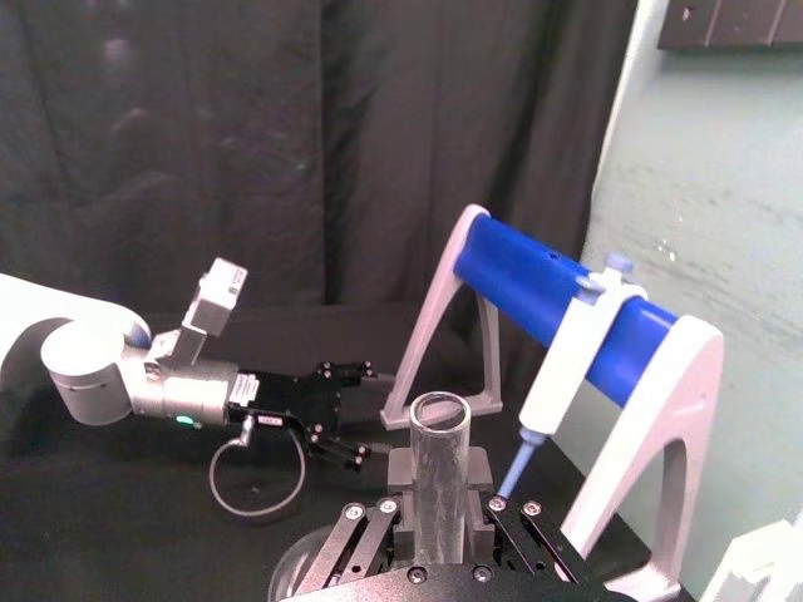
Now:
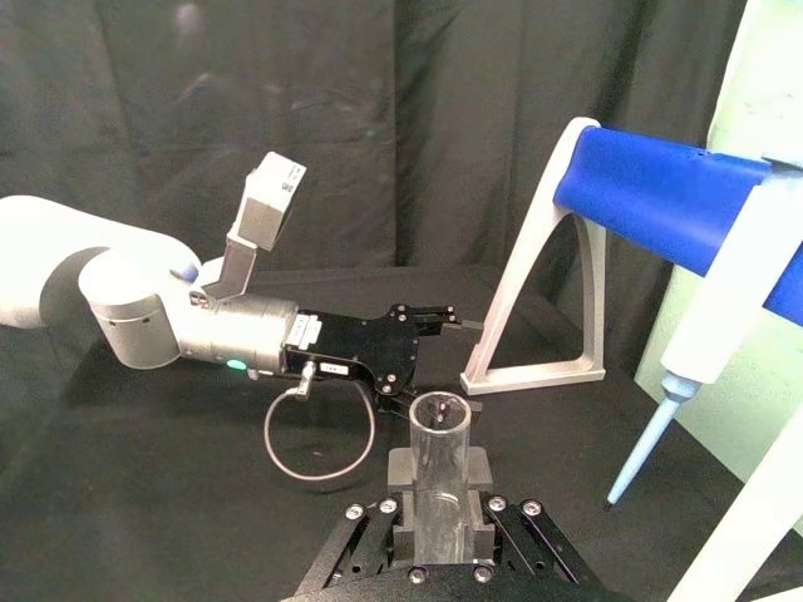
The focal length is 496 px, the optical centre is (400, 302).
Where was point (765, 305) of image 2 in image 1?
[586, 377]
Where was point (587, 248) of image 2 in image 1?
[483, 306]
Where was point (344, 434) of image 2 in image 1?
[278, 472]
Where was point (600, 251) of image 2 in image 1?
[492, 309]
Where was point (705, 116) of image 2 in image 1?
[589, 178]
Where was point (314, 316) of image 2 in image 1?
[252, 375]
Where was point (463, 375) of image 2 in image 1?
[382, 412]
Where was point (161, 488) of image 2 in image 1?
[114, 530]
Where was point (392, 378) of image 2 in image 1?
[319, 428]
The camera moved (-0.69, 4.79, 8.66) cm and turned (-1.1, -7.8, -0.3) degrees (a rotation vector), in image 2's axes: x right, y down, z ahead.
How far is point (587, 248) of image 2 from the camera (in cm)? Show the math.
In image 1: (483, 306)
Lens distortion: small
Corrected for the turn = (483, 306) rotated by (1.1, 7.8, 0.3) degrees = (554, 297)
Disparity in y = 297 - 248 = 49 px
Pixels from centre = 297 - 302 = -5 px
Depth = (focal length × move down - pixels from centre × move ahead) / disparity = (496 × 4.79 - (-5) × 8.66) / 49 = (2375.84 - (-43.3)) / 49 = 2419.14 / 49 = 49.4 cm
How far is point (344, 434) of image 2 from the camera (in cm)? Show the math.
In image 1: (278, 472)
Lens distortion: small
Corrected for the turn = (278, 472) rotated by (1.1, 7.8, 0.3) degrees = (347, 457)
Disparity in y = 457 - 434 = 23 px
Pixels from centre = 457 - 302 = 155 px
Depth = (focal length × move down - pixels from centre × move ahead) / disparity = (496 × 4.79 - 155 × 8.66) / 23 = (2375.84 - 1342.3) / 23 = 1033.54 / 23 = 44.9 cm
